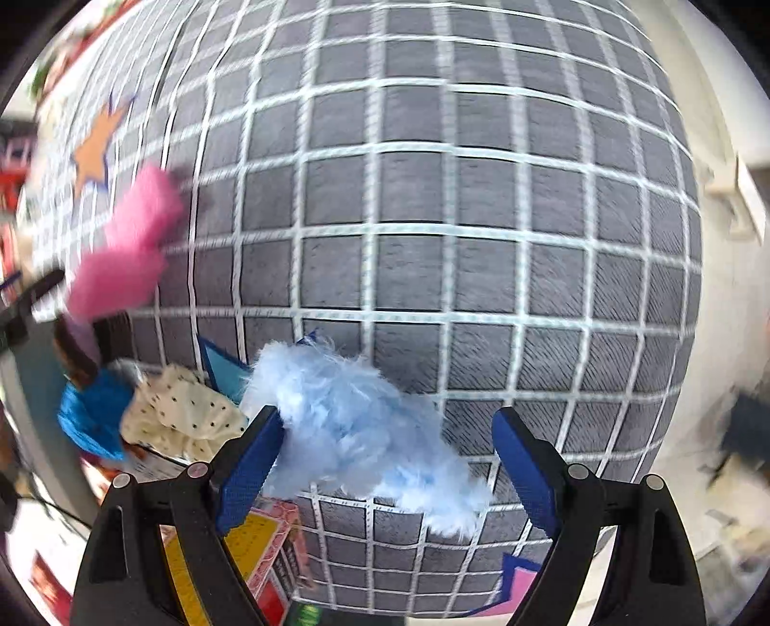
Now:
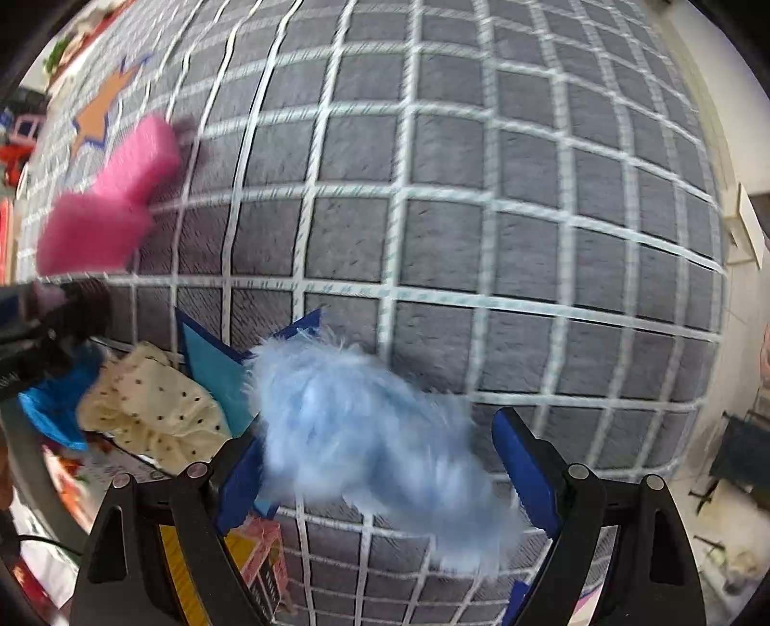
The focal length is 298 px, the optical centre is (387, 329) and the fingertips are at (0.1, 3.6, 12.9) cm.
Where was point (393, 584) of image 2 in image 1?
[397, 555]
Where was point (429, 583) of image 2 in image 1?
[428, 553]
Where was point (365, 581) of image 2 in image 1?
[373, 553]
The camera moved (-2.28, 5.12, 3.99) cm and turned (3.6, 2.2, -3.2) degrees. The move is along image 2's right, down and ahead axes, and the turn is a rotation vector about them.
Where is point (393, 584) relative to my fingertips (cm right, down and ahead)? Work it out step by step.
Same point in image 1: (397, 555)
Lens distortion: too large to triangulate
Depth by eye ≈ 13.7 cm
Right of the camera ≈ 0.3 cm
Down from the camera ≈ 16.3 cm
From the fingertips = (right, down, depth) − fingertips = (0.3, 16.3, 13.7) − (0.1, 3.6, 12.9) = (0.2, 12.7, 0.8) cm
Between the fingers? no
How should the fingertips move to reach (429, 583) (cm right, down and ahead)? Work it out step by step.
Same point in image 1: (428, 553)
Lens distortion: too large to triangulate
Depth by eye ≈ 13.5 cm
Right of the camera ≈ 2.7 cm
Down from the camera ≈ 16.0 cm
From the fingertips = (right, down, depth) − fingertips = (2.7, 16.0, 13.5) − (0.1, 3.6, 12.9) = (2.6, 12.4, 0.6) cm
Between the fingers? no
